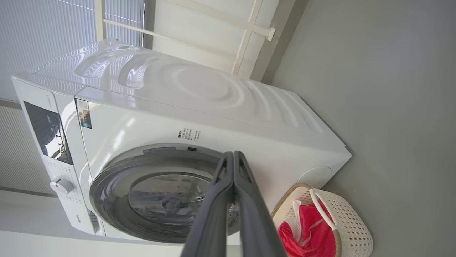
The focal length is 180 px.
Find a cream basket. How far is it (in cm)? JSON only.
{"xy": [352, 228], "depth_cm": 39.9}
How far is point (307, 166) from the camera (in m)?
0.494
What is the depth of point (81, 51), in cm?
52.1
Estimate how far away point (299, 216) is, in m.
0.549
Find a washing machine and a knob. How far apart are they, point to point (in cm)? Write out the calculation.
Washing machine: at (199, 107), depth: about 48.2 cm
Knob: at (61, 186), depth: about 48.1 cm
Difference across the image: about 45.1 cm
Depth difference = 48.2 - 48.1 = 0.1 cm
Straight-line distance = sqrt(difference across the image^2 + depth difference^2) = sqrt(45.1^2 + 0.1^2) = 45.1 cm
